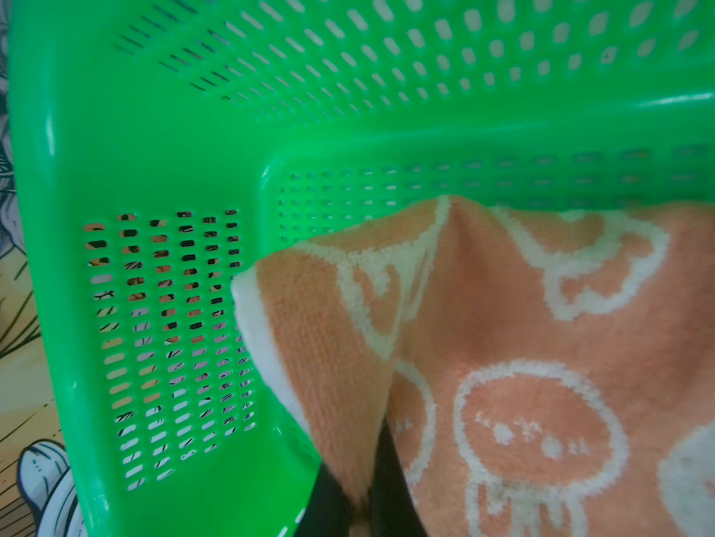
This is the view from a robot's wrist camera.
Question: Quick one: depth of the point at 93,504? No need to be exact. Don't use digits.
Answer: one hundred forty-eight millimetres

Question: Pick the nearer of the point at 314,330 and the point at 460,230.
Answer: the point at 314,330

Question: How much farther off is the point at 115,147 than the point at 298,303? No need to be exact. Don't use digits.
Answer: fifty millimetres

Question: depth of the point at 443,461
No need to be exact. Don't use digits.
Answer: one hundred ten millimetres

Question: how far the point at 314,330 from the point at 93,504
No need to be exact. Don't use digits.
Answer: one hundred sixty-eight millimetres

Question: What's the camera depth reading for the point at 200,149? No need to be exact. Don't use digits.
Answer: one hundred forty-one millimetres

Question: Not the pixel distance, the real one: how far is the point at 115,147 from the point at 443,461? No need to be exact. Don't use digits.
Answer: one hundred seventy-one millimetres

